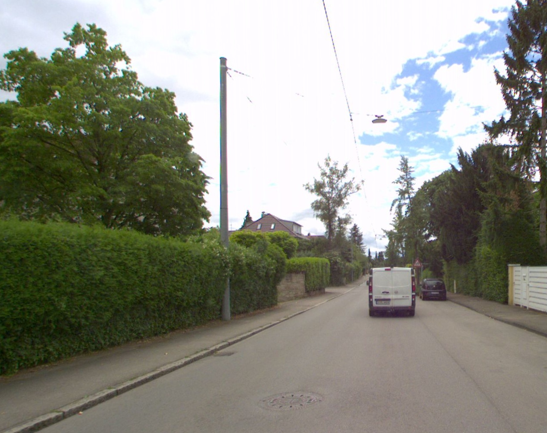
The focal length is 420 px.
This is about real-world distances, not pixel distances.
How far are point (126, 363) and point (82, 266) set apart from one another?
6.09ft

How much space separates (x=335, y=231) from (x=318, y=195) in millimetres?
5161

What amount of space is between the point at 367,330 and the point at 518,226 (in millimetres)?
11975

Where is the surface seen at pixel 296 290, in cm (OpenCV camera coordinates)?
(180, 520, 3027)

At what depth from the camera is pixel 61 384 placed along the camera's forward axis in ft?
22.0

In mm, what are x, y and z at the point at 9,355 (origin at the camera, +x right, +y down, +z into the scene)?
(-3900, 2166, 7423)

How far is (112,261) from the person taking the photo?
930 centimetres

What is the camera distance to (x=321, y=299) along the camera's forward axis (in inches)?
1133

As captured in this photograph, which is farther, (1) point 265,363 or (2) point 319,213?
(2) point 319,213

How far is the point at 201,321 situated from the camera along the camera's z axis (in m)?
14.0

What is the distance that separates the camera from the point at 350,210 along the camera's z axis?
57220mm

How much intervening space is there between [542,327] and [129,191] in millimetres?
15674

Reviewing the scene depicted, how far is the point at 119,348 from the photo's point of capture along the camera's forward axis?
9.63 m

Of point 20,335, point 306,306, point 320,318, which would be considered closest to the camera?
point 20,335

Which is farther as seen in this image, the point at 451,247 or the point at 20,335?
the point at 451,247

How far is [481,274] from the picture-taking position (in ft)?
76.0

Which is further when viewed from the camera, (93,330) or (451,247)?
(451,247)

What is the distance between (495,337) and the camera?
909cm

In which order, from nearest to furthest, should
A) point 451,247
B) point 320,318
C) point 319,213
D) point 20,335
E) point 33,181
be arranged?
point 20,335 < point 320,318 < point 33,181 < point 451,247 < point 319,213

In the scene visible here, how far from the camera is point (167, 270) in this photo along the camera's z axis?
11.4 m

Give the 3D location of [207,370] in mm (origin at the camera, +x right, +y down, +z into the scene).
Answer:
(-1116, 2695, 7669)

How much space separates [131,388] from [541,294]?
1501 centimetres

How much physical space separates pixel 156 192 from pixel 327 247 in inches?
1570
